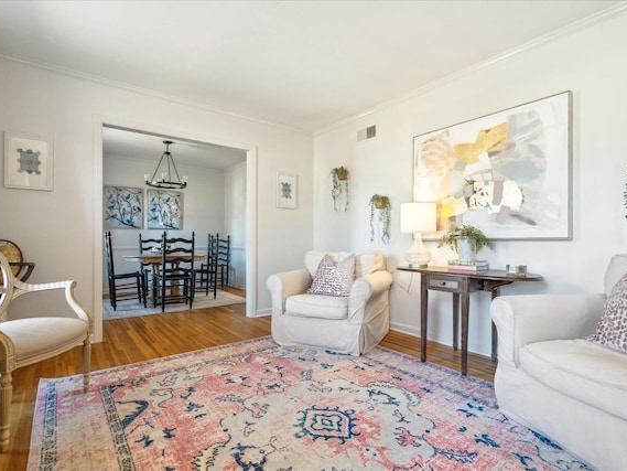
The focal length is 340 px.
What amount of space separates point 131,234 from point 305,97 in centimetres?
437

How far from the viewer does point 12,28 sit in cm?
248

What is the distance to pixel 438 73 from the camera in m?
3.04

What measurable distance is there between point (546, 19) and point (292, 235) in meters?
3.26

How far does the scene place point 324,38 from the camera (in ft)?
8.35

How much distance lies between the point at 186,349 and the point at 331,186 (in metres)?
2.53

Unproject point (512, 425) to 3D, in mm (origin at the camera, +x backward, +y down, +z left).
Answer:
(-1758, 980, -1032)

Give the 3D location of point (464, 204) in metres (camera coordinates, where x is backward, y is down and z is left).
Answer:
(-2.96, -0.27, -1.31)

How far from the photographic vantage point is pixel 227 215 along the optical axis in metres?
7.21

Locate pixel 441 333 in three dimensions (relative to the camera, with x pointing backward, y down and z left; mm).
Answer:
(-3172, 911, -1189)

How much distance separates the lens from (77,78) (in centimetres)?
313

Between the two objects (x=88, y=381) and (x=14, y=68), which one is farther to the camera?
(x=14, y=68)

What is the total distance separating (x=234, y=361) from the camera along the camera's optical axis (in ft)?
8.89

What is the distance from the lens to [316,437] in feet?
5.49

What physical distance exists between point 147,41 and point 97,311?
92.4 inches

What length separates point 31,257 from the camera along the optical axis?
2.95 meters

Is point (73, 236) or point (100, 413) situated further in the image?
point (73, 236)

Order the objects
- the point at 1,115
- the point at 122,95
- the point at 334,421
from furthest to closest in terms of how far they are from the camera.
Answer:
the point at 122,95 → the point at 1,115 → the point at 334,421

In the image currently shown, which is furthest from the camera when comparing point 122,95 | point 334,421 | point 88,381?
point 122,95

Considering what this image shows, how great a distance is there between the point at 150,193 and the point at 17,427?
5157 millimetres

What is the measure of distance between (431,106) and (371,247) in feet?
5.16

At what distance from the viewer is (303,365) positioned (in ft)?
8.54

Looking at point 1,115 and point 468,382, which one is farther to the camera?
point 1,115
